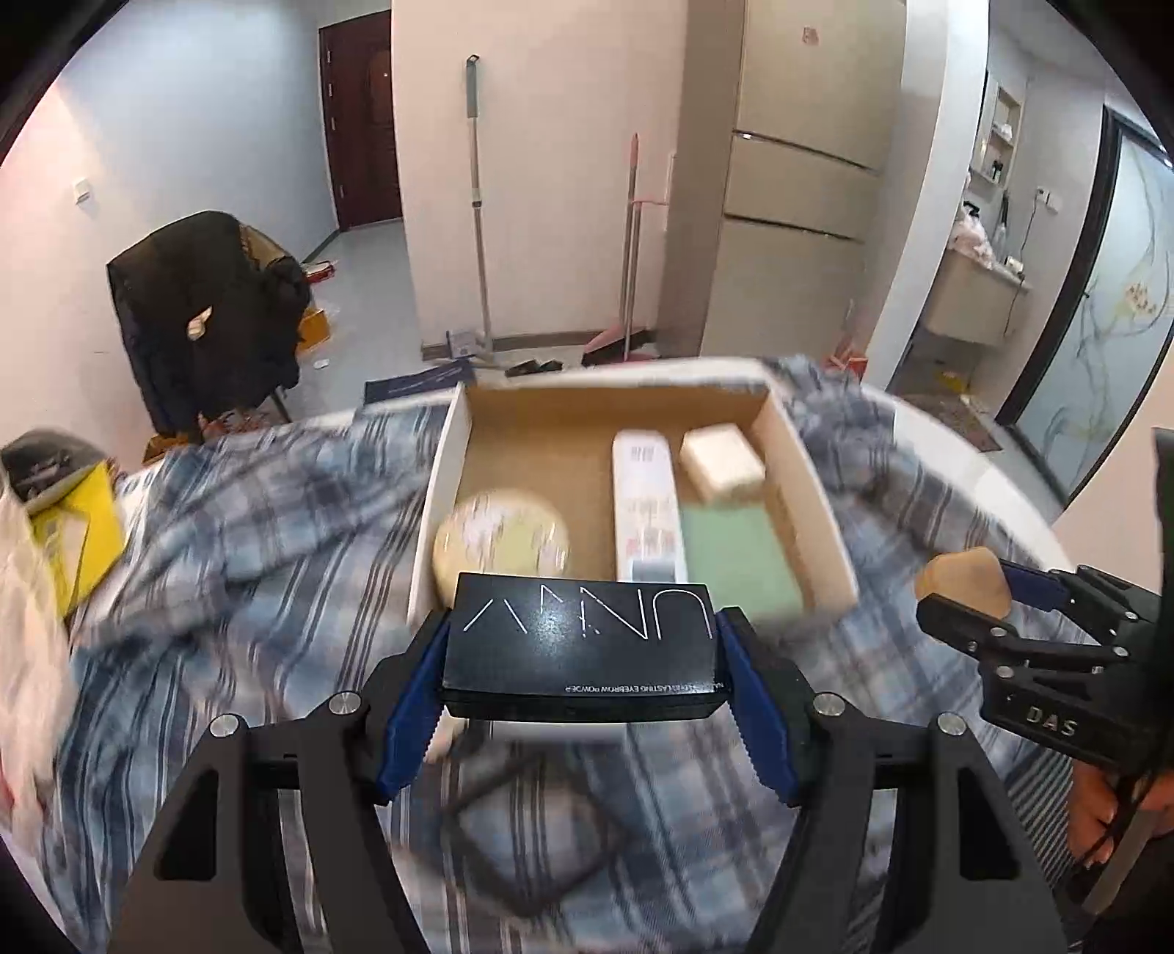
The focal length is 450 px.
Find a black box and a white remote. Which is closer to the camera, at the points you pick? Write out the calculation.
Black box: pixel (536, 650), depth ≈ 9.8 cm
White remote: pixel (650, 548), depth ≈ 26.0 cm
Comparison: 9.8 < 26.0
Closer: black box
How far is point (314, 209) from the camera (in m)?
2.618
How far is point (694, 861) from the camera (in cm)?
16.0
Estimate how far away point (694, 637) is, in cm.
10.5
